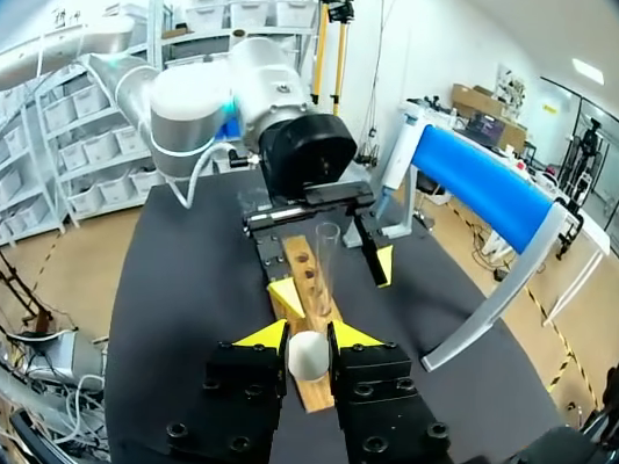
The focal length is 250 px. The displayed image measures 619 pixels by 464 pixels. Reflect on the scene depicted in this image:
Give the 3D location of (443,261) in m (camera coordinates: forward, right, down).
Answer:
(0.465, 0.285, 0.063)

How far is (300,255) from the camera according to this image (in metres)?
0.350

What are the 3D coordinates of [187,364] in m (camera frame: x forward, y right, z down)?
(0.281, -0.174, 0.189)

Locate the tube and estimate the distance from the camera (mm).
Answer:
(328, 262), 218 mm

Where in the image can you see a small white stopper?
(308, 356)

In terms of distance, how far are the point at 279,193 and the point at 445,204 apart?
2403 millimetres

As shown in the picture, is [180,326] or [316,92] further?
[316,92]

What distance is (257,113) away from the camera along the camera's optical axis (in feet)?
0.776

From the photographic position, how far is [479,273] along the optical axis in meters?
1.468

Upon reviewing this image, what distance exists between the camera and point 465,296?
393 mm

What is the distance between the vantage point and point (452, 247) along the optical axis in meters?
1.680

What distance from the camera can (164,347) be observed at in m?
0.294

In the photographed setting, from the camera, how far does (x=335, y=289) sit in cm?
40.9

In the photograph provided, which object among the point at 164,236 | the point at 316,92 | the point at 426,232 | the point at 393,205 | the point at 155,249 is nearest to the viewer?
the point at 155,249

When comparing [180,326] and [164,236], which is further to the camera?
[164,236]

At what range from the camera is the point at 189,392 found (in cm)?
24.9

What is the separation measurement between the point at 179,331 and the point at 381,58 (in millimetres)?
2802

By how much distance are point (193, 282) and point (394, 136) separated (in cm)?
42.6

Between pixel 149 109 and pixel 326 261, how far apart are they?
357 millimetres
